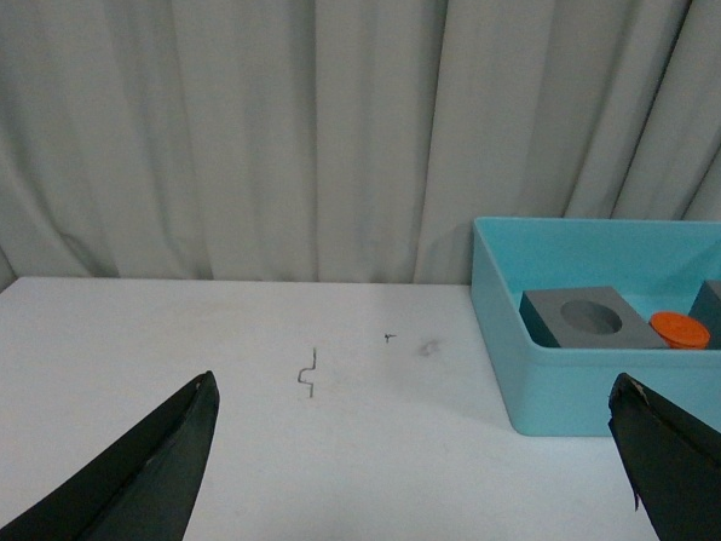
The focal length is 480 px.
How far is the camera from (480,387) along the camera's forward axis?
1.509 feet

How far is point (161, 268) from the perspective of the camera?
0.608 metres

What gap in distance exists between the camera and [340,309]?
56.6 cm

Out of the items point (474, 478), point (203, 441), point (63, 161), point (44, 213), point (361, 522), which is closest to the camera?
point (203, 441)

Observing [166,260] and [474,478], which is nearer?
[474,478]

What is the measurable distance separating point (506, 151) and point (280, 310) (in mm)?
305

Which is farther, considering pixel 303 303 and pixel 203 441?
pixel 303 303

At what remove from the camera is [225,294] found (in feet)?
1.938

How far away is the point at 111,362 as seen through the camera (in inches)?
19.08

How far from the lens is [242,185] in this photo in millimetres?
529

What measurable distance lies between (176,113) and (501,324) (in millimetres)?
388

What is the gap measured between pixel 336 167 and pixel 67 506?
47.5cm

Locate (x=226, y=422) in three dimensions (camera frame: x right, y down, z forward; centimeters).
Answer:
(-11.7, 13.3, 41.9)

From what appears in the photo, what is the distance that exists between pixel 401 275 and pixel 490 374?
0.184 metres

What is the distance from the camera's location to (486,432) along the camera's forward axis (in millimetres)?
414

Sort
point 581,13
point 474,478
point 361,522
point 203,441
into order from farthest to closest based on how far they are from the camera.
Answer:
point 581,13 → point 474,478 → point 361,522 → point 203,441

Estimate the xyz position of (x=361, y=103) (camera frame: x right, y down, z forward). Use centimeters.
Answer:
(0.1, -16.5, 47.9)

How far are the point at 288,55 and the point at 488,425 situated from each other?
0.389m

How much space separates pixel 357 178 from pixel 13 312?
426 millimetres

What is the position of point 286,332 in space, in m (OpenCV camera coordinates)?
(-0.081, 0.068, 0.529)

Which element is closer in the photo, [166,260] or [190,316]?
[190,316]

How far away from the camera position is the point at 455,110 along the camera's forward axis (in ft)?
1.556

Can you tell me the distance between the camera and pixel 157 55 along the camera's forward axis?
466 mm
